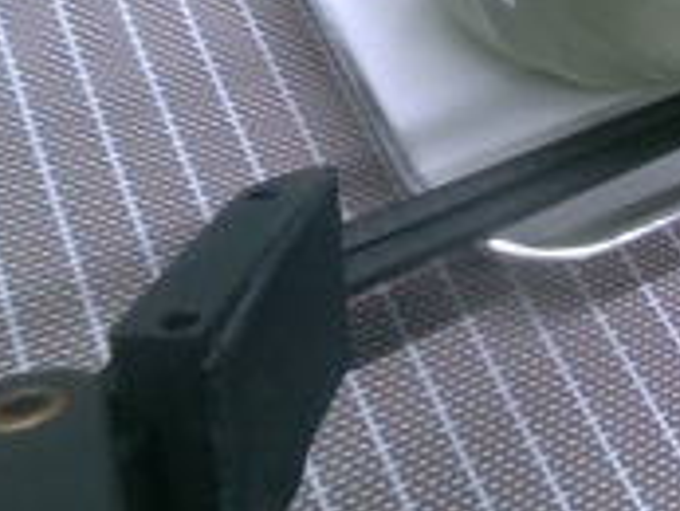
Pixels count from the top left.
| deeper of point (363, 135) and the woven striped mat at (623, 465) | Point (363, 135). |
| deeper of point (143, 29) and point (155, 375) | Point (143, 29). |
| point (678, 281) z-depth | 17.6 cm. |
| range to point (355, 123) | 19.4 cm. |
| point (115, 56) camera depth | 20.2 cm. |
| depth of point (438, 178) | 18.6 cm. |
